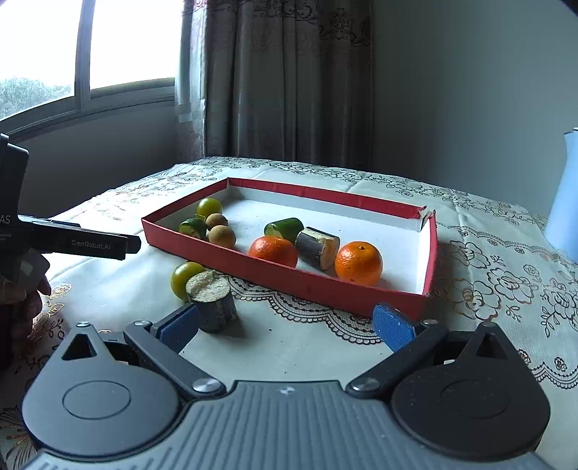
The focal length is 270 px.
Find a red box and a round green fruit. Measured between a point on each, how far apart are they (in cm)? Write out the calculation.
Red box: pixel (289, 280), depth ≈ 21.3 cm
Round green fruit: pixel (185, 274), depth ≈ 20.5 cm
Gap in the image plane ≈ 8.3 cm
Depth gap = 21.3 - 20.5 = 0.8 cm
Total distance = √(gap in the image plane² + depth gap²) = √(8.3² + 0.8²) = 8.3 cm
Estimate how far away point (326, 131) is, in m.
1.105
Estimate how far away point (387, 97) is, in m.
1.068
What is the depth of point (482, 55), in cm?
64.9
